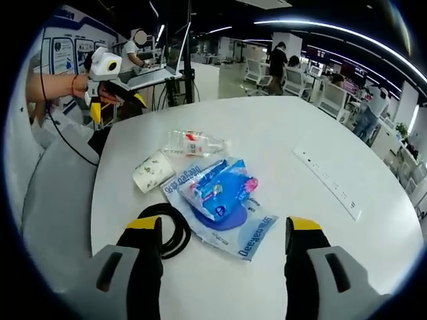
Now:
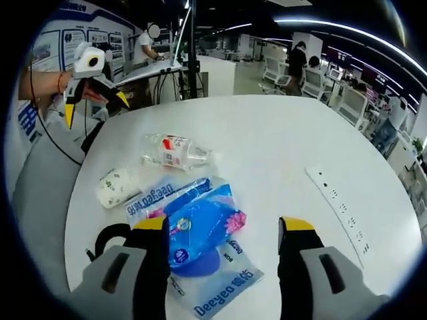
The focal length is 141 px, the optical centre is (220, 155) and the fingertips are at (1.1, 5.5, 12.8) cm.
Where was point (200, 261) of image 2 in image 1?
[233, 214]
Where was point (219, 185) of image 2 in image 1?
[236, 161]
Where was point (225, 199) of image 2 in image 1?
[241, 170]
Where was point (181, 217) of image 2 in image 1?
[214, 184]
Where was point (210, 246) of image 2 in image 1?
[237, 203]
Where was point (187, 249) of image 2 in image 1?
[223, 205]
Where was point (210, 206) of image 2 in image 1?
[232, 175]
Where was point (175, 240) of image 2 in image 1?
[214, 200]
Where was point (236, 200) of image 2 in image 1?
[248, 170]
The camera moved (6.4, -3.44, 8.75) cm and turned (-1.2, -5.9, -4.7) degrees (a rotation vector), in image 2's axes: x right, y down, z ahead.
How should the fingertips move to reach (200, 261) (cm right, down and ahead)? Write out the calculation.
In image 1: (233, 214)
Lens distortion: too large to triangulate
Estimated depth ≈ 14.2 cm
Right of the camera ≈ -2.6 cm
Down from the camera ≈ 13.6 cm
Offset = (right, down, depth) - fingertips = (-2.6, 13.6, 14.2) - (1.1, 5.5, 12.8) = (-3.7, 8.1, 1.4) cm
Is that point where the fingertips would close? no
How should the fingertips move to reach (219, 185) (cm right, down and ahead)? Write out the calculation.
In image 1: (236, 161)
Lens distortion: small
Without the rotation = (236, 161) rotated by (1.2, 5.9, 4.7) degrees = (250, 160)
Shift in x = 250 - 219 = 31 px
Pixels from centre = 250 - 220 = 30 px
Depth = (focal length * move right - pixels from centre * move ahead) / shift = (141 * 6.4 - 30 * 8.75) / 31 = (902.4 - 262.5) / 31 = 639.9 / 31 = 20.6 cm
Right of the camera = (x - centre x) * depth / focal length = (219 - 220) * 20.6 / 141 = -0.1 cm
Down from the camera = (y - centre y) * depth / focal length = (185 - 155) * 20.6 / 141 = 4.4 cm
Offset = (right, down, depth) - fingertips = (-0.1, 4.4, 20.6) - (1.1, 5.5, 12.8) = (-1.2, -1.1, 7.8) cm
Is that point where the fingertips would close? no
